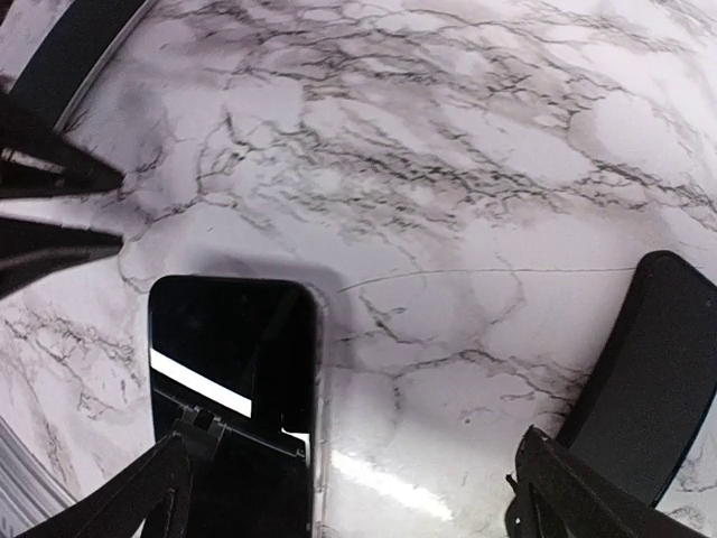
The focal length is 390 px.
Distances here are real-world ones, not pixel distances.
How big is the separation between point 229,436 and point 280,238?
87 millimetres

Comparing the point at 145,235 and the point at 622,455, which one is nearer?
the point at 622,455

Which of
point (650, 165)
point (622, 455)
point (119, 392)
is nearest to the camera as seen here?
point (622, 455)

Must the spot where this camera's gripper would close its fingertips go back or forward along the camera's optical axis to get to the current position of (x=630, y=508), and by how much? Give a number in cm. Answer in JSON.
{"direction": "back", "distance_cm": 4.3}

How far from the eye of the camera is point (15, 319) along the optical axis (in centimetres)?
18.6

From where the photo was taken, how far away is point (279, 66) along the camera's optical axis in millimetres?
176

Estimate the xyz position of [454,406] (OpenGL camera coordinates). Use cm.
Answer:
(4.4, -5.9, -15.3)

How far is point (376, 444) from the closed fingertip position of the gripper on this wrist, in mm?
67

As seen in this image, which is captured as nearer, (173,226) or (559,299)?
(559,299)

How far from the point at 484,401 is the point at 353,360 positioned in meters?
0.06

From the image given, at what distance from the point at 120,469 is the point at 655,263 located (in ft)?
0.95

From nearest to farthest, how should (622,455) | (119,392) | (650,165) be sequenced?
(622,455) < (650,165) < (119,392)

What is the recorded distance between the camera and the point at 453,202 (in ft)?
0.53

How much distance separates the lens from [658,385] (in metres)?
0.13

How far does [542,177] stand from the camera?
15.6 centimetres

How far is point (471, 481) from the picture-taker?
148mm

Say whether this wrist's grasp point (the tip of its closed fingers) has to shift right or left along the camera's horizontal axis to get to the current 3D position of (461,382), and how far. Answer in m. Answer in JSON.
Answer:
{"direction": "right", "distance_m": 0.046}

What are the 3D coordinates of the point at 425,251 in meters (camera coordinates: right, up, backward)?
(0.032, 0.006, -0.160)

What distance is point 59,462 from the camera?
174mm

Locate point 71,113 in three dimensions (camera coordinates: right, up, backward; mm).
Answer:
(-180, 99, -192)

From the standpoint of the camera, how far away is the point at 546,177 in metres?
0.16

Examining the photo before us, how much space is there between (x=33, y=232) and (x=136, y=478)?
3.55 inches

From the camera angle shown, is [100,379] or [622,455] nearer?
[622,455]

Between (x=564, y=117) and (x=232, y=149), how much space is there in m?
0.16

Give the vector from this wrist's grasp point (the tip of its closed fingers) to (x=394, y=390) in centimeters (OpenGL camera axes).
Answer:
(1.8, 0.0, -6.3)

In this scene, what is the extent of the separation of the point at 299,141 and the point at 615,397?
18.2 cm

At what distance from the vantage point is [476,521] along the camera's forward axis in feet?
0.48
